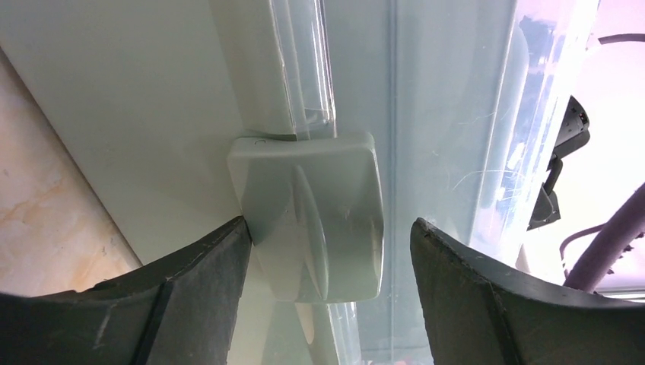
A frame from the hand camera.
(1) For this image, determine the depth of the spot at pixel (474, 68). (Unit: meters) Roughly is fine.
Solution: The camera is 0.12 m from the spot at pixel (474, 68).
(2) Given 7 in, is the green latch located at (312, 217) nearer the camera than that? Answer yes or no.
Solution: yes
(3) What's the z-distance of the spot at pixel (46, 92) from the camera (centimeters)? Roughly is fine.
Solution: It's about 13 cm away.
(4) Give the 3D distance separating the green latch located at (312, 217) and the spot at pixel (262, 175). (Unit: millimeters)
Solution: Around 26 mm, point to point.
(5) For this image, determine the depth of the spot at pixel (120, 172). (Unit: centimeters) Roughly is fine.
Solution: 15 cm from the camera.
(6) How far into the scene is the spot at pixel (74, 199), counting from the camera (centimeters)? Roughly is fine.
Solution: Approximately 15 cm.
